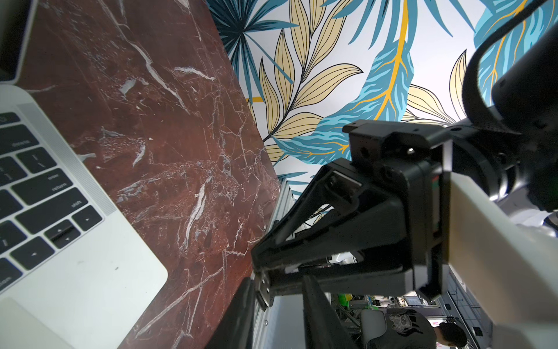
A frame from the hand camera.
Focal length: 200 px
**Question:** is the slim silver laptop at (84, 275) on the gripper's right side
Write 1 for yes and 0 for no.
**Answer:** 0

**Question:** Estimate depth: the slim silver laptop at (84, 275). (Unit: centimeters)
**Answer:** roughly 16.6 cm

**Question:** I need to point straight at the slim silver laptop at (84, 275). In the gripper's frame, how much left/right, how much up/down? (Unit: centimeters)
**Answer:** left: 16.6 cm and down: 6.0 cm

